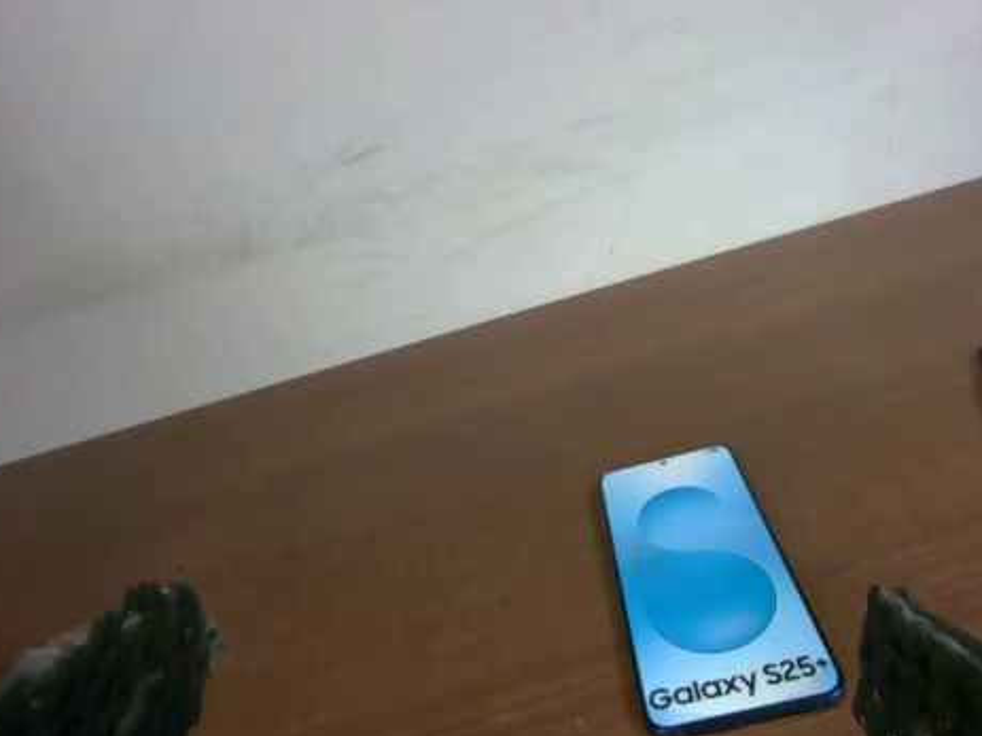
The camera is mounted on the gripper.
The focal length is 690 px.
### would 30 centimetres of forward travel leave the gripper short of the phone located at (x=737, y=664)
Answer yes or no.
No.

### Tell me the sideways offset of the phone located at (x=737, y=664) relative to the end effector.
Right 7.4 centimetres.

